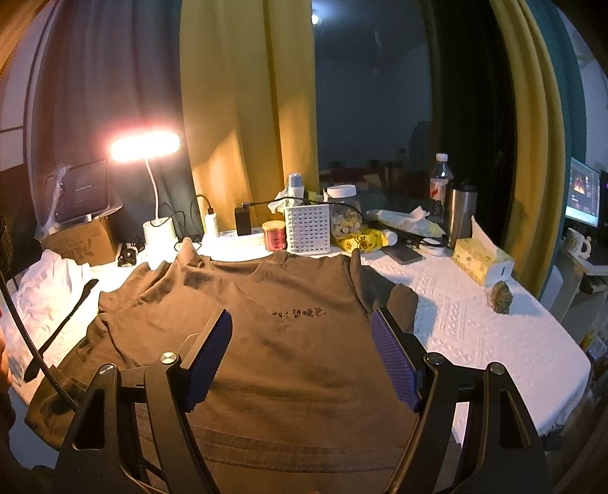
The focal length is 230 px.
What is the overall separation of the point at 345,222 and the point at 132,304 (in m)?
0.46

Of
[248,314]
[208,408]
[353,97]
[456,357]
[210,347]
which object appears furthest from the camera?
[353,97]

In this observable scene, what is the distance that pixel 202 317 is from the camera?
1.088 ft

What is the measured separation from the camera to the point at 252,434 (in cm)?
16.8

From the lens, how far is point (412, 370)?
0.214ft

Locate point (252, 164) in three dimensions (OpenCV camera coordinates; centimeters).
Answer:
(-11.9, -20.3, 53.6)

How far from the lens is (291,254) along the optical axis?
494 millimetres

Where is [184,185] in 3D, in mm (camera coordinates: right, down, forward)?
(-309, -164, 547)

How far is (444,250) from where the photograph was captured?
48.1 cm

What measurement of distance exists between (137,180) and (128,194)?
0.176 feet

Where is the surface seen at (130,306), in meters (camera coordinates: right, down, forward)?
(-0.301, 0.104, 0.324)

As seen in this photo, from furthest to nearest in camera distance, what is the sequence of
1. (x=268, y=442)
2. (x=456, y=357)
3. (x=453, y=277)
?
(x=453, y=277)
(x=456, y=357)
(x=268, y=442)

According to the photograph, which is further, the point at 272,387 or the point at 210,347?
the point at 272,387

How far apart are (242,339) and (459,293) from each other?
363mm

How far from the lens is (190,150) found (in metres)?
0.50

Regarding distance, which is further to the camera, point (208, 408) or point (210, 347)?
point (208, 408)

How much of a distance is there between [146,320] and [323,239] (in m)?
0.38

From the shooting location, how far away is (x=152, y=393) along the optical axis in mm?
51

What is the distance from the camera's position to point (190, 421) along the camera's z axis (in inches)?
6.82

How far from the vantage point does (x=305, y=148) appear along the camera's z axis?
48.3cm

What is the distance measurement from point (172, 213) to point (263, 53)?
487 millimetres

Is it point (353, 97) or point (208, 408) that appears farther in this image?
point (353, 97)

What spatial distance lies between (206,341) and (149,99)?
606 mm
